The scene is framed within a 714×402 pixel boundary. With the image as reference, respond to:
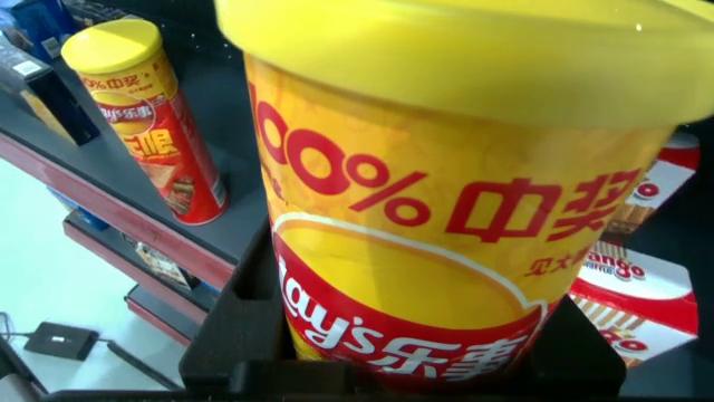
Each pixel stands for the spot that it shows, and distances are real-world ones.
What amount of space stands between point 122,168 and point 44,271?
4.770ft

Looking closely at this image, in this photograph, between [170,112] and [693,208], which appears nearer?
[170,112]

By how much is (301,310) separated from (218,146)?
512mm

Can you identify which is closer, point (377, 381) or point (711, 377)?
point (377, 381)

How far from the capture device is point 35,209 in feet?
5.268

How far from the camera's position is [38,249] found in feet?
5.180

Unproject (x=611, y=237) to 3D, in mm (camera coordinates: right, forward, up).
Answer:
(253, 355, -36)

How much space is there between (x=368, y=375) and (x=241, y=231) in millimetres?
382

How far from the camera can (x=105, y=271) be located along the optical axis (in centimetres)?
149.6

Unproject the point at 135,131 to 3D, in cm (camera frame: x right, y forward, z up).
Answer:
(-19.3, 31.7, 6.1)

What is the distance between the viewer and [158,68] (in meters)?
0.290

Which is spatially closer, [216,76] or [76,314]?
[216,76]

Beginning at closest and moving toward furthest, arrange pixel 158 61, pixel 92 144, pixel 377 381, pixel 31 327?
1. pixel 377 381
2. pixel 158 61
3. pixel 92 144
4. pixel 31 327

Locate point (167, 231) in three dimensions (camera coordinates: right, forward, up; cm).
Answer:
(-22.7, 43.9, -3.8)

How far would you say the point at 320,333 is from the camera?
7.1 cm

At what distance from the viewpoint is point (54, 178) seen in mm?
517

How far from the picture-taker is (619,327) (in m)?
0.219

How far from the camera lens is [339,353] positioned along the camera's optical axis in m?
0.072

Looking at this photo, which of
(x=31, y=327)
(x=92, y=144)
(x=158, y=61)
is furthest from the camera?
(x=31, y=327)

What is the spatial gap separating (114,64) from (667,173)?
434 millimetres

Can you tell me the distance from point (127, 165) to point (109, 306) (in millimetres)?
1210

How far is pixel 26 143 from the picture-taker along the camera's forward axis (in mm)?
549
